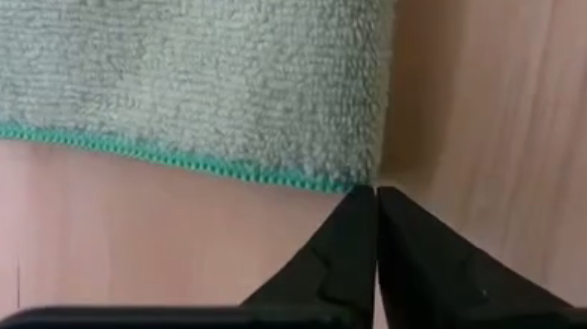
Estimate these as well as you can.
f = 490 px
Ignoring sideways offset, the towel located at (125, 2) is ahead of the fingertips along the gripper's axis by 1.7 centimeters.
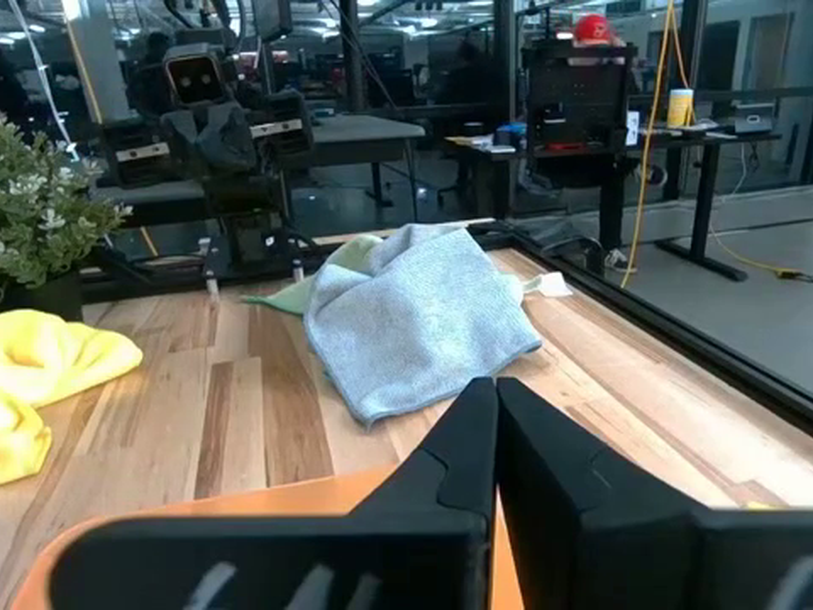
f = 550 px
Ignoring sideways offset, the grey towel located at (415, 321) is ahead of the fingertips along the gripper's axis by 33.0 centimeters.
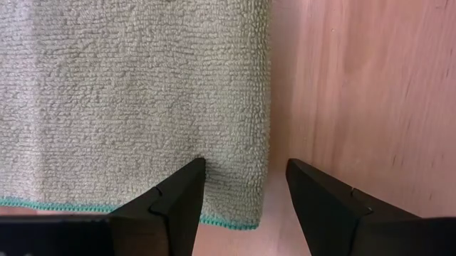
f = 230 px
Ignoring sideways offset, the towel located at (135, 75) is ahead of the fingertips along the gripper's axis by 0.7 centimeters.
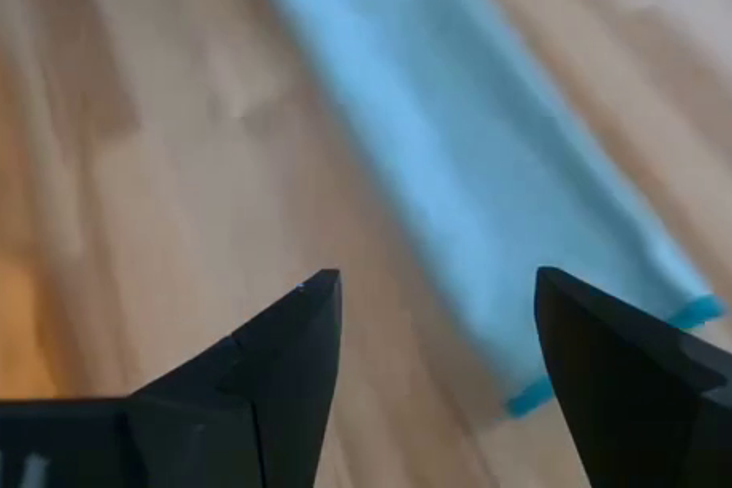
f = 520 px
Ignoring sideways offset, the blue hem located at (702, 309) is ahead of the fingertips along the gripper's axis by 7.9 centimeters.
